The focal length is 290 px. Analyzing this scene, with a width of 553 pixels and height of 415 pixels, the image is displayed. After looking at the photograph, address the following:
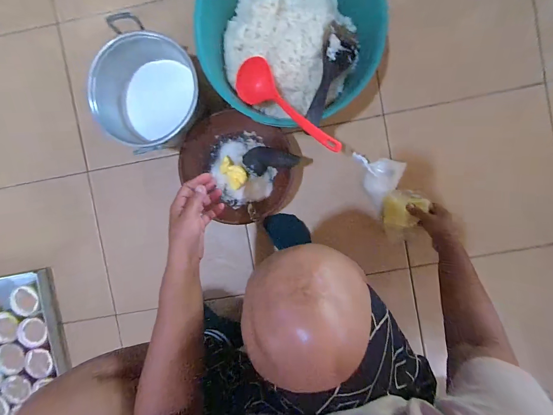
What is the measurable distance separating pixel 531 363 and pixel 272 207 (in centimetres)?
90.5

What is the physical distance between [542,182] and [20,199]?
151.6 cm

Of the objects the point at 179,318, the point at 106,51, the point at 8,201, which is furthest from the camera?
the point at 8,201

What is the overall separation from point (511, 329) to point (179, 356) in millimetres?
1008

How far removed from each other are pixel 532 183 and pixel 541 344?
1.529ft

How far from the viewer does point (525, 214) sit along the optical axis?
77.7 centimetres

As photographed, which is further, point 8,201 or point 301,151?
point 8,201

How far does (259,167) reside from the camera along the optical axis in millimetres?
689

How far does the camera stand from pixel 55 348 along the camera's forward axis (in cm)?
76.0

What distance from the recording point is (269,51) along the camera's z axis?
62.4cm

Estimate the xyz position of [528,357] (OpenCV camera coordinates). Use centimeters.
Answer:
(75.1, 44.7, 85.3)

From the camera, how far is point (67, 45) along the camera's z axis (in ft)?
2.483

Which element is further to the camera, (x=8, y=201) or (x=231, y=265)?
(x=8, y=201)

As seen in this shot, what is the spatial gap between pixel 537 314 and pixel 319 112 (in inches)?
33.65

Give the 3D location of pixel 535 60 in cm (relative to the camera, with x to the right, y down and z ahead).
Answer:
(61.9, -35.1, 68.4)

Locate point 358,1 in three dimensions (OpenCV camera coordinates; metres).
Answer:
(0.170, -0.425, 0.589)

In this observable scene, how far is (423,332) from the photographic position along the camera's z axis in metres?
0.716

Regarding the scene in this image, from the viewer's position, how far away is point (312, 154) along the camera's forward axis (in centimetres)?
73.3

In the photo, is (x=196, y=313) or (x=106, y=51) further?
(x=106, y=51)

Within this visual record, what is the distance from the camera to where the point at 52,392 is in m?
0.391

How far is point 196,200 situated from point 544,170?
85.8 centimetres

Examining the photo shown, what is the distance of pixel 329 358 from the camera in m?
0.263

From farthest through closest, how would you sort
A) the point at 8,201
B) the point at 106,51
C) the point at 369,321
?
1. the point at 8,201
2. the point at 106,51
3. the point at 369,321
